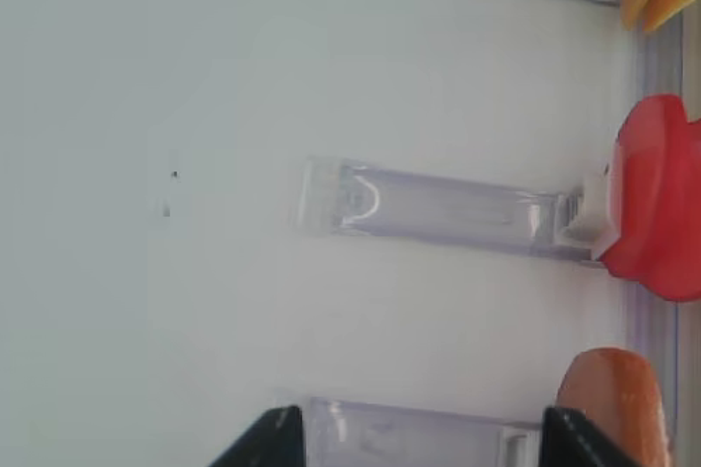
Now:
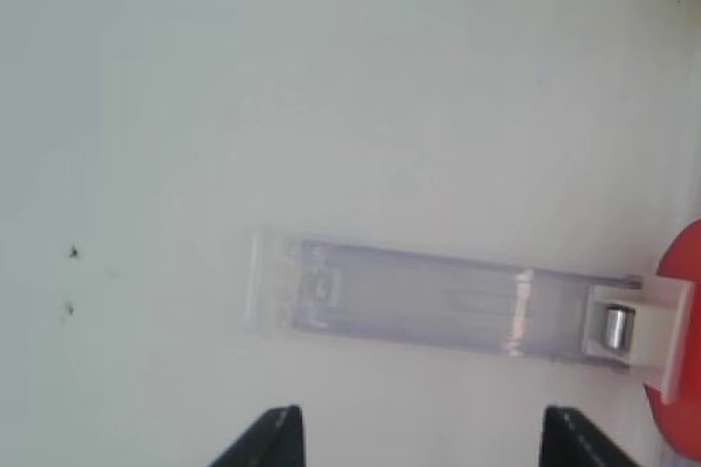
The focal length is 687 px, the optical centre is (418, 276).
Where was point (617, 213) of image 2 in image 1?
[569, 152]
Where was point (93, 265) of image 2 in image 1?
[185, 182]
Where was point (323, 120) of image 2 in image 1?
[356, 88]
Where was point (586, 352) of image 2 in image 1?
[557, 243]
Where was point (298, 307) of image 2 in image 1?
[336, 214]
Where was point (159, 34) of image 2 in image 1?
[246, 34]
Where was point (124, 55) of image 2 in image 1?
[221, 46]
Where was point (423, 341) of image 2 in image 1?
[431, 241]
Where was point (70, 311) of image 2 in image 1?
[167, 213]
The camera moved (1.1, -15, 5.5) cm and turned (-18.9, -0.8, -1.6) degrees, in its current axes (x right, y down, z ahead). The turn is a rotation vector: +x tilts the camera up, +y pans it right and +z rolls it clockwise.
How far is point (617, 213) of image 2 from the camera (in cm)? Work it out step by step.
Match in image 1: (569, 152)
Lens distortion: small
Corrected for the turn = (569, 152) rotated by (18.9, 0.8, 1.6) degrees = (606, -102)
Shift in y = -102 - 213 = -315 px
Pixels from centre = -102 - 276 = -378 px
Depth = (focal length * move down - pixels from centre * move ahead) / shift = (687 * (-15) - (-378) * 5.5) / (-315) = (-10305 - (-2079)) / (-315) = -8226 / (-315) = 26.1 cm
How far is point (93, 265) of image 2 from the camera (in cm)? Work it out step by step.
Match in image 1: (185, 182)
Lens distortion: small
Corrected for the turn = (185, 182) rotated by (18.9, 0.8, 1.6) degrees = (177, -76)
Shift in y = -76 - 265 = -341 px
Pixels from centre = -76 - 276 = -352 px
Depth = (focal length * move down - pixels from centre * move ahead) / shift = (687 * (-15) - (-352) * 5.5) / (-341) = (-10305 - (-1936)) / (-341) = -8369 / (-341) = 24.5 cm
